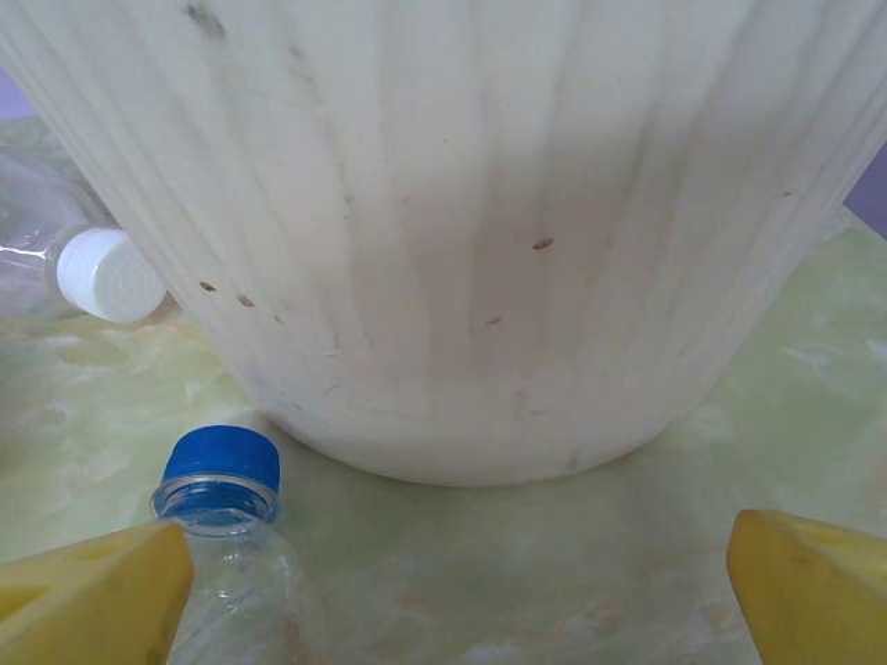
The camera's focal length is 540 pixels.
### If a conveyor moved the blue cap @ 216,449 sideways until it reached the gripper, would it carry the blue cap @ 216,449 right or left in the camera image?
right

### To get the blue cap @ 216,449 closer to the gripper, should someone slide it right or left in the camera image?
right

